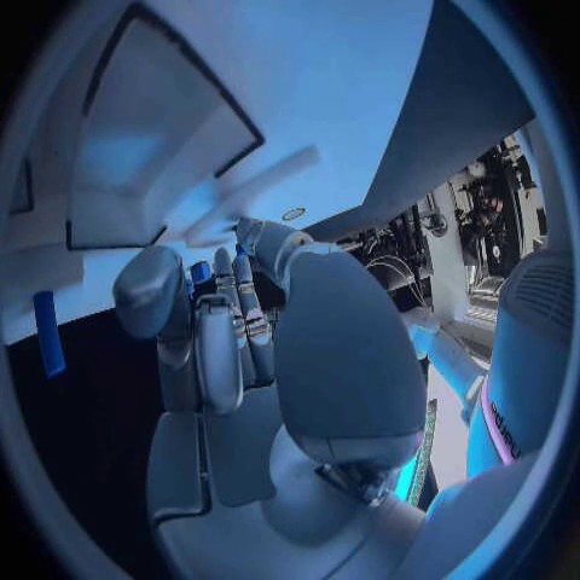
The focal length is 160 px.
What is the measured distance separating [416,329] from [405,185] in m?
0.354

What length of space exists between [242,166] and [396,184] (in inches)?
8.12

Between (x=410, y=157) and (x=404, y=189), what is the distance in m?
0.111

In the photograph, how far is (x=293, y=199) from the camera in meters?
0.122

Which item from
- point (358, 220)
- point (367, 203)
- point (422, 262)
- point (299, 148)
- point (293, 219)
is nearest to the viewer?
point (299, 148)

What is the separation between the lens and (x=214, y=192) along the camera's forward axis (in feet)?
0.261

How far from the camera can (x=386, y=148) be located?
0.088 meters

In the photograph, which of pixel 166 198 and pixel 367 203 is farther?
pixel 367 203

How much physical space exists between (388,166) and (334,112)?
0.103 meters

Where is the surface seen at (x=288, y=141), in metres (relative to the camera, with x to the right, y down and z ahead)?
(0.001, -0.055, 0.065)

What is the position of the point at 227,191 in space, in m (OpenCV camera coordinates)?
(-0.034, -0.045, 0.084)

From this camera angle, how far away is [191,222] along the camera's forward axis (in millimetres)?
98

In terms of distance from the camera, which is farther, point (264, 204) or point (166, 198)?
point (264, 204)

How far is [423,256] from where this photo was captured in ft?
1.634

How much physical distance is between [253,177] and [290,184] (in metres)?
0.027

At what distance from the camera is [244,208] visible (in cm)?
10.2

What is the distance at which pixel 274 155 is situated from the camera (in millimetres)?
71

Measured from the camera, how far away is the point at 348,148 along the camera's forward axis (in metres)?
0.081

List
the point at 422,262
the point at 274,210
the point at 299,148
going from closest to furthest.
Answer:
1. the point at 299,148
2. the point at 274,210
3. the point at 422,262

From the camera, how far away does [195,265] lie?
0.554 feet

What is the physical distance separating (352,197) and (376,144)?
0.095m

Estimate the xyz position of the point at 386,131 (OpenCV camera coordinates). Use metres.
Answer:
(0.060, -0.076, 0.069)

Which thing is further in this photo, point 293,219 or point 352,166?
point 293,219
